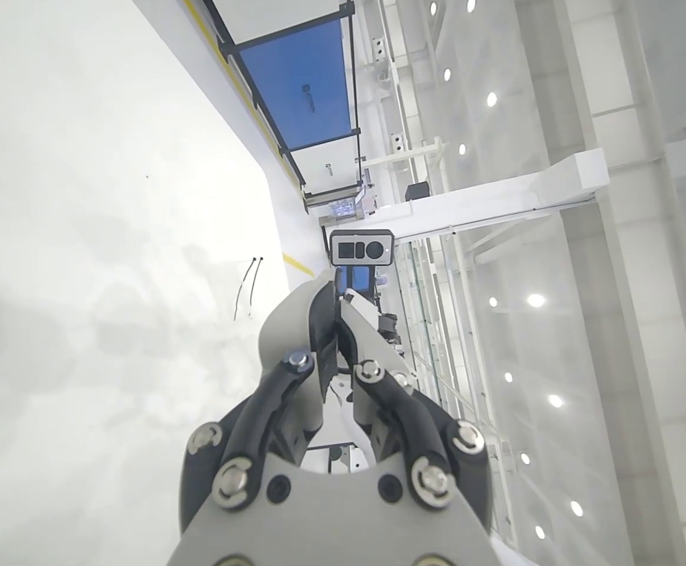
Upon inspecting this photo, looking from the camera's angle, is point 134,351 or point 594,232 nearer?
point 134,351

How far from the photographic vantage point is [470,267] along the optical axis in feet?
15.932

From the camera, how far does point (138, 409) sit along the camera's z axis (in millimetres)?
213

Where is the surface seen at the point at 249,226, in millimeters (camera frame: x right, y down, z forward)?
(-189, -113, 540)

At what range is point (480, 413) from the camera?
4815 mm

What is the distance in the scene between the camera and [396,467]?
63mm

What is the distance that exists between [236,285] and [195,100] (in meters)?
0.283

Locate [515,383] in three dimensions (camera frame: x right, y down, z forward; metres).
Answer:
(2.663, 1.553, 4.115)

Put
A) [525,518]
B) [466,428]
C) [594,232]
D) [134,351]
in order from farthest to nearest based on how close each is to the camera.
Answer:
1. [525,518]
2. [594,232]
3. [134,351]
4. [466,428]

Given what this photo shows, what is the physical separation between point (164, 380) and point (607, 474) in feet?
14.947

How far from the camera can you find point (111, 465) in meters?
0.180

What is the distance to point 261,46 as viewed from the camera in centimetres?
187.9

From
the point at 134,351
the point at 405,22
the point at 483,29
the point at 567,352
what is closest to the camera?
the point at 134,351

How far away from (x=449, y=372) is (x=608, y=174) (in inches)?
155.01

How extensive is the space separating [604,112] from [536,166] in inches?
29.84

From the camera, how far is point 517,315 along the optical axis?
3.929 m

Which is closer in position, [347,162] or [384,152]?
[347,162]

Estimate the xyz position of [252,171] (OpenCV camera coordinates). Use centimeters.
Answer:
(-20.1, -24.6, 60.1)

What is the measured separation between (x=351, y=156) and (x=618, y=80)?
7.940 feet

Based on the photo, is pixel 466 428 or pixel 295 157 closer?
pixel 466 428

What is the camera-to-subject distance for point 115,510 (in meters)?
0.174

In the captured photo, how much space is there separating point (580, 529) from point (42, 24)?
556.0cm

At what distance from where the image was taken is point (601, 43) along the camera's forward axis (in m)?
2.408
